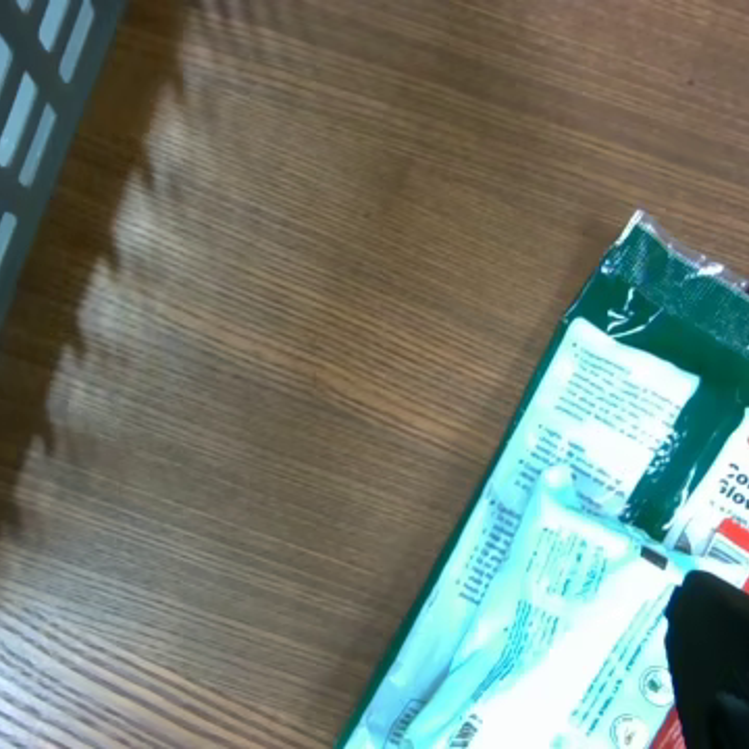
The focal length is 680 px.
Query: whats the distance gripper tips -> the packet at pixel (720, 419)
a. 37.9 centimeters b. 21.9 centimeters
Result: b
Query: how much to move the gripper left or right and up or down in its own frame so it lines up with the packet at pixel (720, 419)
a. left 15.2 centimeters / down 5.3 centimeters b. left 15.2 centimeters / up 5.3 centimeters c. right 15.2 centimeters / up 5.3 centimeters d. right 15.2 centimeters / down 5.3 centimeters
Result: d
